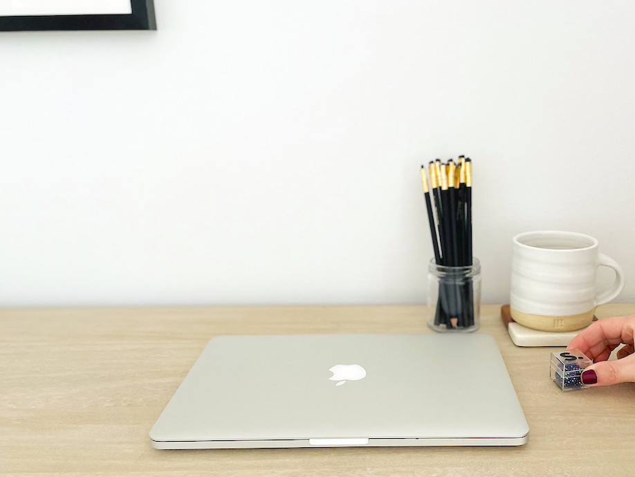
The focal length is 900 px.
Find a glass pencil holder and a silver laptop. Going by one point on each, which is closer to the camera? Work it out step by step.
Glass pencil holder: pixel (453, 296), depth ~ 98.1 cm
Silver laptop: pixel (343, 393), depth ~ 83.0 cm
Comparison: 83.0 < 98.1
Closer to the camera: silver laptop
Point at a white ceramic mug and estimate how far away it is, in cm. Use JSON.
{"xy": [557, 280], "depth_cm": 95.1}
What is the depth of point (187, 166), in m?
1.051
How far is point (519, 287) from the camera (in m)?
0.978
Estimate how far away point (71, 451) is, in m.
0.773
